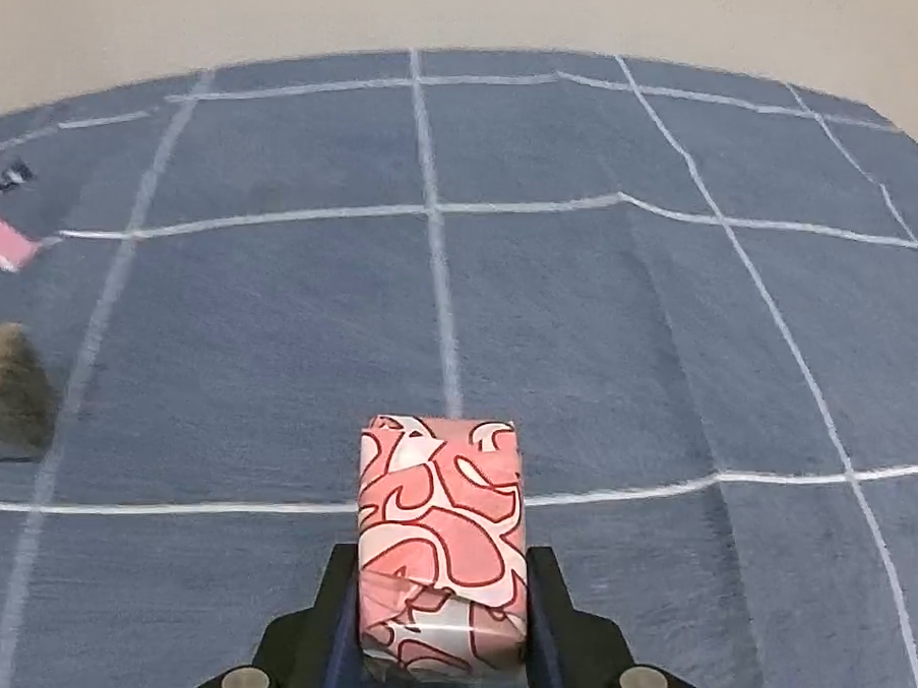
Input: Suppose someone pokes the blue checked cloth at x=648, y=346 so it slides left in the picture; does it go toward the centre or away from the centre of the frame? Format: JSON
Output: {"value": "toward the centre"}
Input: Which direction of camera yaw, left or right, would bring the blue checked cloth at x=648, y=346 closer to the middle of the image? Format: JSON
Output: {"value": "right"}
